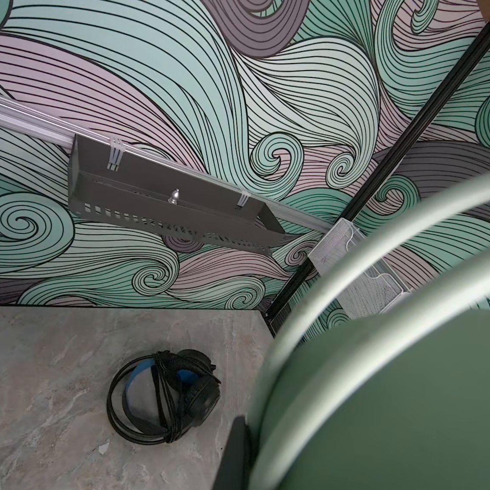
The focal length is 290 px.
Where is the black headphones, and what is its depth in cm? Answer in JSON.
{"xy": [165, 396], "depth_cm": 59.1}
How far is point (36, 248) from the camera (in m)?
0.588
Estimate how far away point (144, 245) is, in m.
0.695
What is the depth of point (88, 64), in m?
0.432
